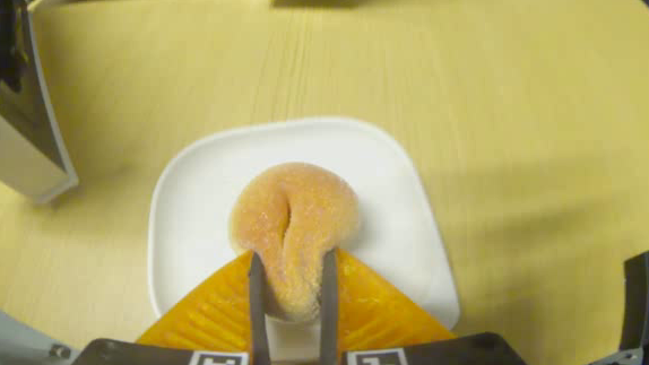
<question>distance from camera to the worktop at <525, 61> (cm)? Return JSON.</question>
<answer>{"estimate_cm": 24.0}</answer>
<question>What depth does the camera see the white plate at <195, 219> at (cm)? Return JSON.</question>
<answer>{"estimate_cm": 18.8}</answer>
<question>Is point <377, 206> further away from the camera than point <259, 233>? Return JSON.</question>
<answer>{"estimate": true}</answer>
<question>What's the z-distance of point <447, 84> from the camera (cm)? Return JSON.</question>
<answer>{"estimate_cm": 23.1}</answer>
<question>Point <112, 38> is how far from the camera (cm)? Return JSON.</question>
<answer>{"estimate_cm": 26.6}</answer>
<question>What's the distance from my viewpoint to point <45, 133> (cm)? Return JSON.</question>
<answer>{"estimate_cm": 16.5}</answer>
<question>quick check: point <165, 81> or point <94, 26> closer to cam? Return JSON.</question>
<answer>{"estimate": "point <165, 81>"}</answer>
